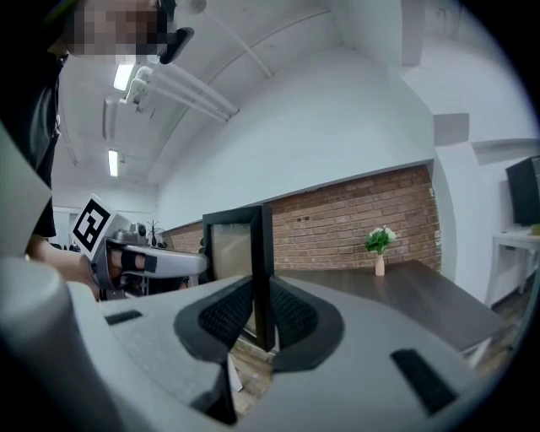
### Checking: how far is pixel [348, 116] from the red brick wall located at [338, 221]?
About 85.3 centimetres, straight-line.

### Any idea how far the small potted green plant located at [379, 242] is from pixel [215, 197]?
That's roughly 171.1 centimetres.

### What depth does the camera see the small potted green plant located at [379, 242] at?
The camera is 57.0 centimetres from the small potted green plant located at [379, 242].

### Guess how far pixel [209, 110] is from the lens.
Pixel [209, 110] sits about 136.1 centimetres away.

